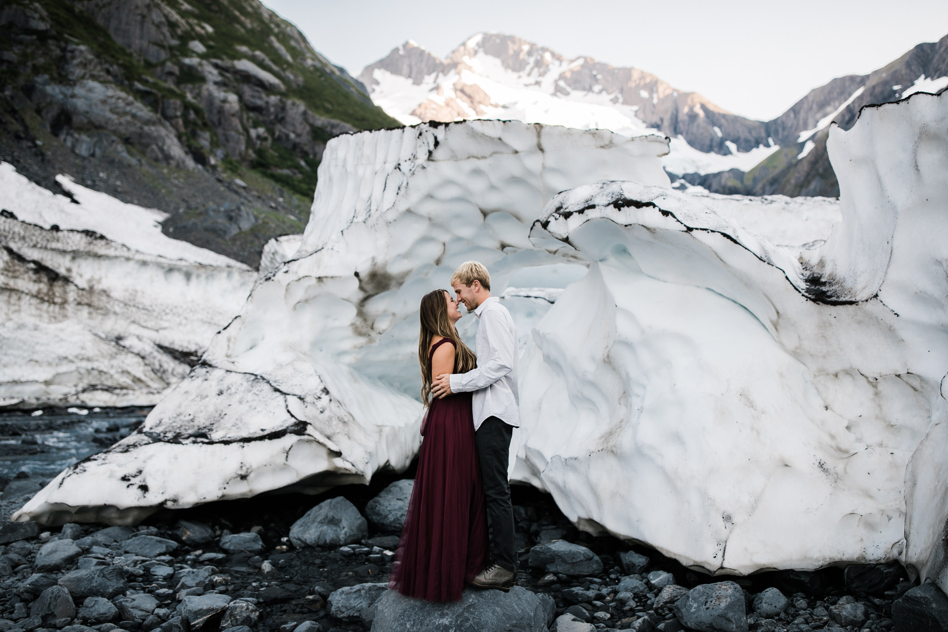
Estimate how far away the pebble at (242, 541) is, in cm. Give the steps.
Opposite edges: (219, 543), (264, 544)
True span ≈ 31.0 cm
Span in the image = √((264 − 219)² + (544 − 543)²) = 45 px
Focal length ≈ 610 px
Depth = focal length × true span ÷ span in the image = 610 × 31.0 ÷ 45 = 420.2 cm
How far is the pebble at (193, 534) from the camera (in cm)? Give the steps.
Opposite edges: (175, 528), (212, 539)
True span ≈ 28.0 cm
Span in the image = √((212 − 175)² + (539 − 528)²) = 39 px
Depth = focal length × true span ÷ span in the image = 610 × 28.0 ÷ 39 = 437.9 cm
